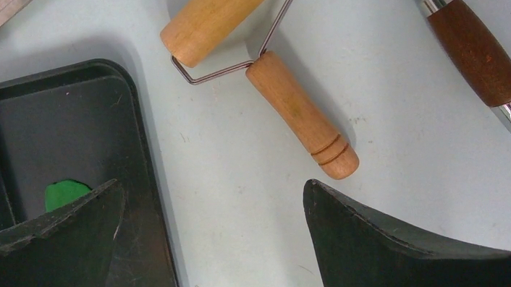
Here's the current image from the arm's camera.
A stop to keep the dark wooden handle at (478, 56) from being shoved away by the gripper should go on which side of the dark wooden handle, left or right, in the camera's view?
right
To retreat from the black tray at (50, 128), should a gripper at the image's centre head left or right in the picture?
right
